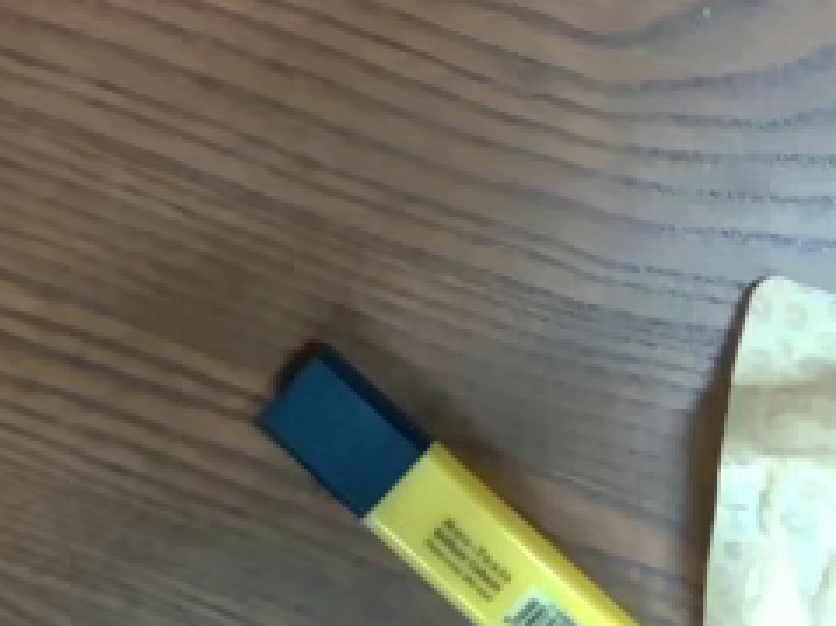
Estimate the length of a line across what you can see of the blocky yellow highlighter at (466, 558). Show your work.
Actual size: about 2.4 cm
Edge pixels: (440, 588), (513, 508)
Apparent size = sqrt((513 - 440)^2 + (588 - 508)^2) = 108 px
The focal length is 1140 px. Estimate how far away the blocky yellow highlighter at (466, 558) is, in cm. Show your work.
Distance from the camera = focal length * actual size / apparent size = 1140 * 2.4 / 108 = 25.3 cm
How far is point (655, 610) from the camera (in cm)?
26.8
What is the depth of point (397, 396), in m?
0.266
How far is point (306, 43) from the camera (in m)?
0.257
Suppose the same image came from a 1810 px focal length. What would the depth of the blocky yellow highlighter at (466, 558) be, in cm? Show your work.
Distance from the camera = focal length * actual size / apparent size = 1810 * 2.4 / 108 = 40.2 cm
